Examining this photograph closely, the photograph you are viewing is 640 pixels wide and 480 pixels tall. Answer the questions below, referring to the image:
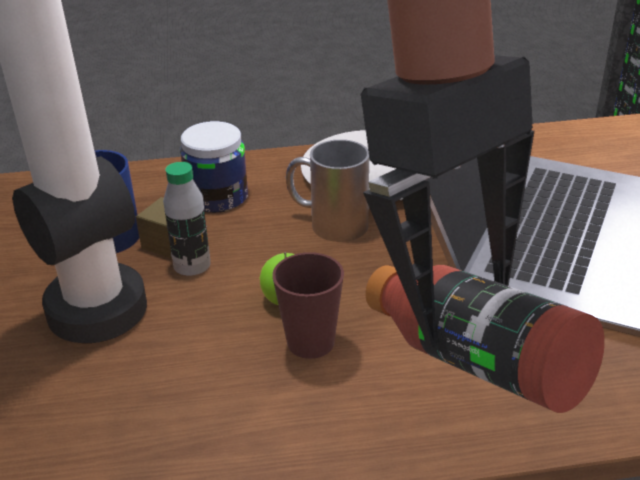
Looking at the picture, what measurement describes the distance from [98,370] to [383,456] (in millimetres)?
318

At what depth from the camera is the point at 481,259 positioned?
3.274 ft

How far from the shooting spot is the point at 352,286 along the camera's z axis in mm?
980

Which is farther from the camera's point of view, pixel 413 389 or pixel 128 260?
pixel 128 260

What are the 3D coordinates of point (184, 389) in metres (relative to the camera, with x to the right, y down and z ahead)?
(-0.139, 0.154, 0.848)

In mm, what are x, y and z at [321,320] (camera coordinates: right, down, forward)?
(2, 83, 844)

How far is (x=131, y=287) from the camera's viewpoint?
932 mm

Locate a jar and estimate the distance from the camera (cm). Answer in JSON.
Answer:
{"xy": [216, 164], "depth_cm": 106.8}

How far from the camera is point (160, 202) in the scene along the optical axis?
41.19 inches

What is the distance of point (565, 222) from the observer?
1.057 m

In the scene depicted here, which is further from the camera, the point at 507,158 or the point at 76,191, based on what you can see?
the point at 76,191

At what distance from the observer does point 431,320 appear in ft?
1.471

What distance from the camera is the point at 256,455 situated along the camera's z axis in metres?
0.775

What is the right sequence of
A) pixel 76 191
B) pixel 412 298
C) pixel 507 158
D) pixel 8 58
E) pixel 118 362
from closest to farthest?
pixel 412 298 < pixel 507 158 < pixel 8 58 < pixel 76 191 < pixel 118 362

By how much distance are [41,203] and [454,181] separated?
467 mm

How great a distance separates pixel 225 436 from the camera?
0.795m

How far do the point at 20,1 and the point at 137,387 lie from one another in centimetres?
39.1

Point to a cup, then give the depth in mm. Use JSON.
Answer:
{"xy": [309, 310], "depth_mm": 831}

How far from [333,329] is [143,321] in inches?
8.86
